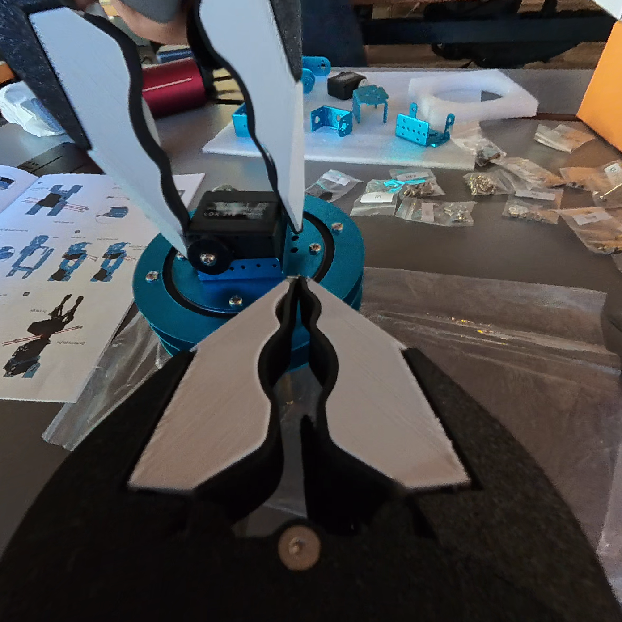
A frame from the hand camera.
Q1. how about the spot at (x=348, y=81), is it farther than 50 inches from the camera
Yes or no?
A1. no

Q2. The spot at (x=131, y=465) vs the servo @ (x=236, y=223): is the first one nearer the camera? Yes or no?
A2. yes

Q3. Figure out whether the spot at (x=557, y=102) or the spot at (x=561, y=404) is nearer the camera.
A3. The spot at (x=561, y=404), I think.

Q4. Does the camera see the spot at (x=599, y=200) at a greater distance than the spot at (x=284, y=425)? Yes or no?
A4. yes

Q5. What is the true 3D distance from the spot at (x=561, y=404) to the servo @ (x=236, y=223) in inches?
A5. Straight line: 7.7 inches.

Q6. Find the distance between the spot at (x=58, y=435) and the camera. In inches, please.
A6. 8.2 inches.

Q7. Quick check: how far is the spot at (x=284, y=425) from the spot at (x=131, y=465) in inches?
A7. It's about 5.6 inches.

